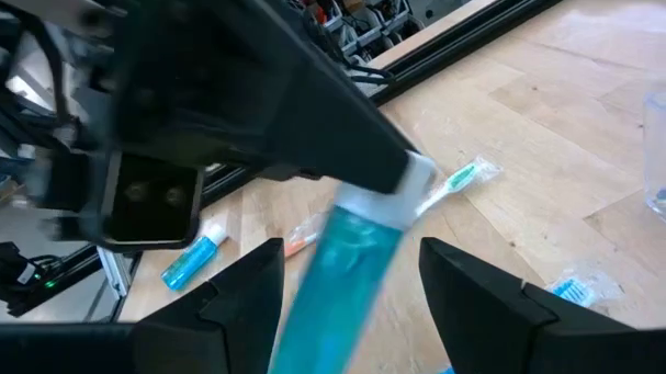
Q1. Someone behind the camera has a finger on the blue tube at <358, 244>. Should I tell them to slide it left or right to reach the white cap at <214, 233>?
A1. left

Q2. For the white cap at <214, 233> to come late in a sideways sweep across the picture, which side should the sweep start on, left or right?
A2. right

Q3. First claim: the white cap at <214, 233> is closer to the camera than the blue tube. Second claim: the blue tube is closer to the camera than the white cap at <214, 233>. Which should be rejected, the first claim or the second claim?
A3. the first claim

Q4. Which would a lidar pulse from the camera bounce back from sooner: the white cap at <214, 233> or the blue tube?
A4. the blue tube

